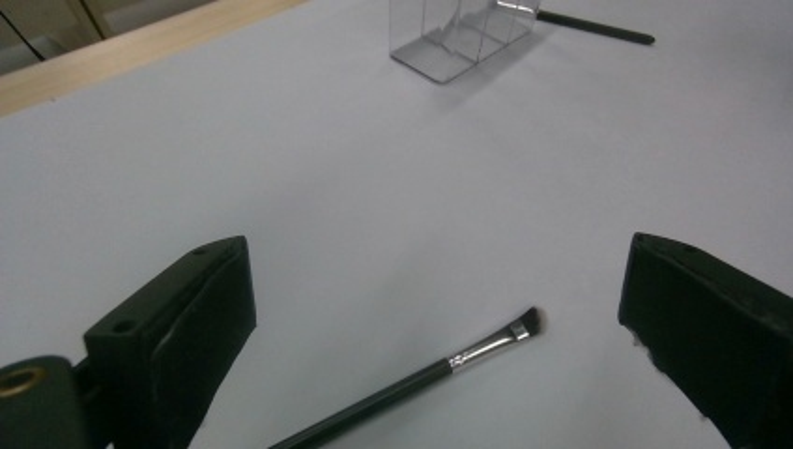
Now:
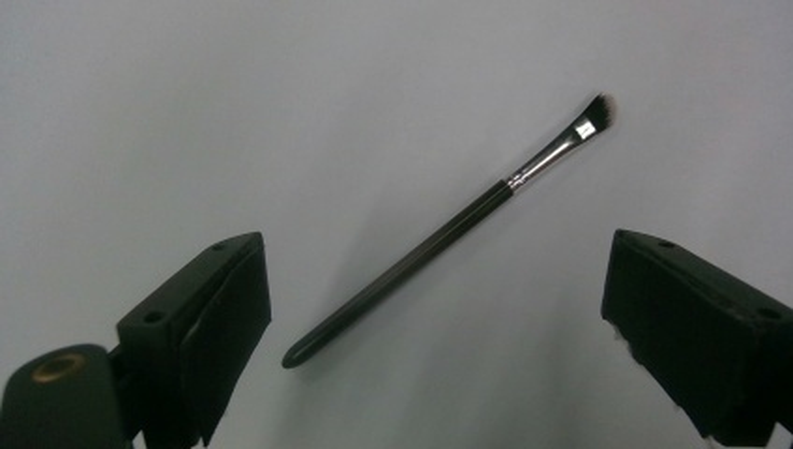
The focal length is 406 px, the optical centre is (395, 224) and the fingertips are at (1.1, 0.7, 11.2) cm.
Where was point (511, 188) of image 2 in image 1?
[451, 366]
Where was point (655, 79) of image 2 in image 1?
[579, 305]
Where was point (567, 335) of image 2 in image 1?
out of view
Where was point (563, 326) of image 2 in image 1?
out of view
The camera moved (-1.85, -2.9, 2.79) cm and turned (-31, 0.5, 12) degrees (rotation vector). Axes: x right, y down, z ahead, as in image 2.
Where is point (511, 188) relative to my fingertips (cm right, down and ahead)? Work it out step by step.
Same point in image 1: (451, 366)
Lens distortion: small
Corrected for the turn = (451, 366) rotated by (31, -0.5, -12) degrees = (450, 127)
Shift in x = 450 - 511 = -61 px
Pixels from centre = 450 - 395 = 55 px
Depth = (focal length * move right - pixels from centre * move ahead) / shift = (406 * (-1.85) - 55 * 2.79) / (-61) = (-751.1 - 153.45) / (-61) = -904.55 / (-61) = 14.8 cm
Right of the camera = (x - centre x) * depth / focal length = (511 - 395) * 14.8 / 406 = 4.2 cm
Down from the camera = (y - centre y) * depth / focal length = (188 - 224) * 14.8 / 406 = -1.3 cm
From the fingertips = (right, down, depth) - fingertips = (4.2, -1.3, 14.8) - (1.1, 0.7, 11.2) = (3.1, -2.0, 3.6) cm
Would closing now pinch that exact spot? no
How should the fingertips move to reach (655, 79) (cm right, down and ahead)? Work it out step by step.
Same point in image 1: (579, 305)
Lens distortion: small
Corrected for the turn = (579, 305) rotated by (31, -0.5, -12) degrees = (576, 36)
Shift in x = 576 - 655 = -79 px
Pixels from centre = 576 - 395 = 181 px
Depth = (focal length * move right - pixels from centre * move ahead) / shift = (406 * (-1.85) - 181 * 2.79) / (-79) = (-751.1 - 504.99) / (-79) = -1256.09 / (-79) = 15.9 cm
Right of the camera = (x - centre x) * depth / focal length = (655 - 395) * 15.9 / 406 = 10.2 cm
Down from the camera = (y - centre y) * depth / focal length = (79 - 224) * 15.9 / 406 = -5.7 cm
From the fingertips = (right, down, depth) - fingertips = (10.2, -5.7, 15.9) - (1.1, 0.7, 11.2) = (9.1, -6.4, 4.7) cm
Would closing now pinch that exact spot? no
